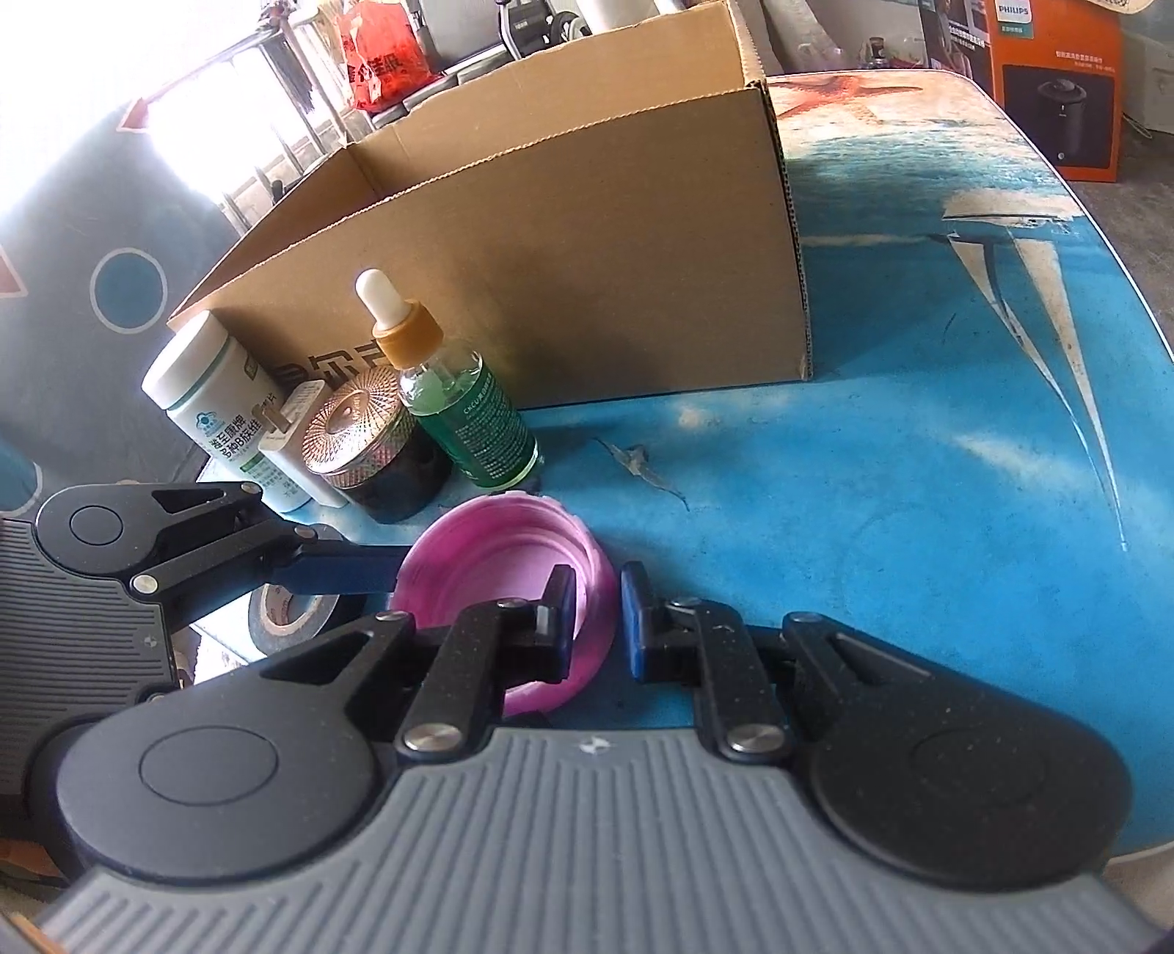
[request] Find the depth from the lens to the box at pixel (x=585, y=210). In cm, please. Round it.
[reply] roughly 15 cm
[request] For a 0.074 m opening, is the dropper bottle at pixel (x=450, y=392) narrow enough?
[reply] yes
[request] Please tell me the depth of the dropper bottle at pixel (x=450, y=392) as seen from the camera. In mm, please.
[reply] roughly 182 mm
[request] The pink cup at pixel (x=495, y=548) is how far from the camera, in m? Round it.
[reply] roughly 0.17 m
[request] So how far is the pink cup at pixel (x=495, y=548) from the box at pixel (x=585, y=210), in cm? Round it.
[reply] roughly 11 cm
